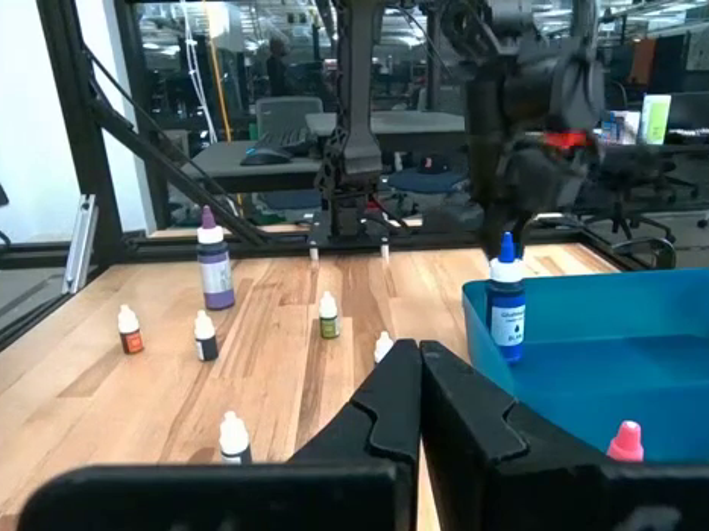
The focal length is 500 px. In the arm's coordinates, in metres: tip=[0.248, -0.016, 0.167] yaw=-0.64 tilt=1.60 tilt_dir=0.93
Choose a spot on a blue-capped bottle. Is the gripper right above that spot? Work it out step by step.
Blue-capped bottle: at (507, 296)
Spot straight below the gripper: below the image
Offset right in the image ≈ 0.104 m
Offset up in the image ≈ 0.303 m
Image right, in the arm's axes = (cos(yaw), sin(yaw)) = (cos(-0.64), sin(-0.64)) = (0.802, -0.597)
Image up, in the arm's axes = (-sin(yaw), cos(yaw)) = (0.597, 0.802)
Move = offset right * image right + offset up * image up = 0.104 * (0.802, -0.597) + 0.303 * (0.597, 0.802) = (0.264, 0.181) m
New position = tip + move = (0.248, -0.016) + (0.264, 0.181) = (0.512, 0.165) m
Distance to move = sqrt(0.264^2 + 0.181^2) = 0.320 m
Lined up (within 0.02 m)? 0.320 >= 0.02, so no
